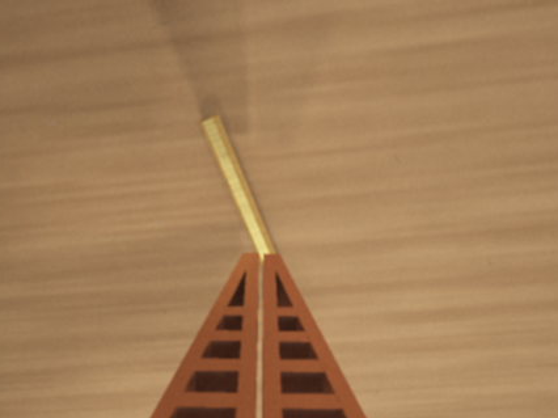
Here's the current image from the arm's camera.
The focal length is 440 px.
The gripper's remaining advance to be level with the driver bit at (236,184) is 2.3cm.
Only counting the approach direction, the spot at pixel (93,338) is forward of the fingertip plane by 2.9cm.
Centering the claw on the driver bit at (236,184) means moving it 0.7cm to the left and 1.6cm up.
